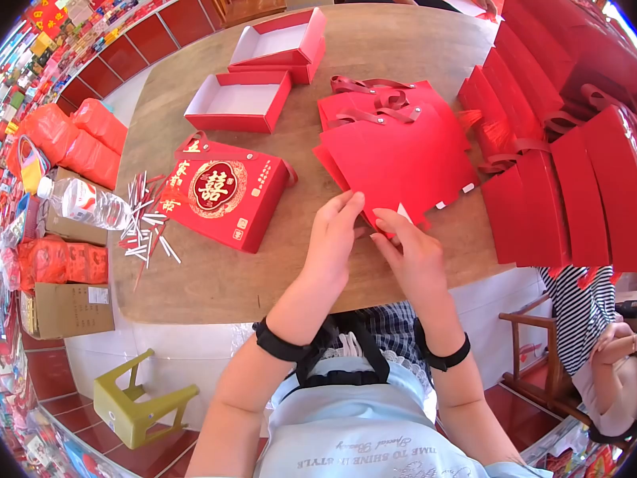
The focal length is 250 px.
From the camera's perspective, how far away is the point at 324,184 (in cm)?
36.5

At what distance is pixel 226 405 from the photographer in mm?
240

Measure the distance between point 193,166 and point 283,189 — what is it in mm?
148

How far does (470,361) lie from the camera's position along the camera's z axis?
0.856 feet

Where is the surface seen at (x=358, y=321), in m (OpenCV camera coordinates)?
(0.075, 0.154, 0.437)

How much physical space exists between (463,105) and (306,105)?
0.312 metres

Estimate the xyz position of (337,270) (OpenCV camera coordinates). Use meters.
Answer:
(0.019, 0.032, 0.247)

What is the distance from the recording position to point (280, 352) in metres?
0.244

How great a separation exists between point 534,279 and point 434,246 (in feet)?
4.482

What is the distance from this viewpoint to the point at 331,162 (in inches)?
12.44

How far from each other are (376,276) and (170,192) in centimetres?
33.5

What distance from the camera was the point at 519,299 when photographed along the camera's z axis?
38.32 inches

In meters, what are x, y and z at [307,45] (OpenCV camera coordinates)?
(-0.019, -0.335, 0.327)

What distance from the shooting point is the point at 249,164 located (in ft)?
1.041

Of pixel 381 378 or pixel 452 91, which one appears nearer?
pixel 381 378

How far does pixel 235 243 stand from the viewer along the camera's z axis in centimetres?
30.2

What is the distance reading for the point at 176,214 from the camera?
0.320 meters

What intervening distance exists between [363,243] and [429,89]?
336 mm

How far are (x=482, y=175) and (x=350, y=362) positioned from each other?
0.391 m
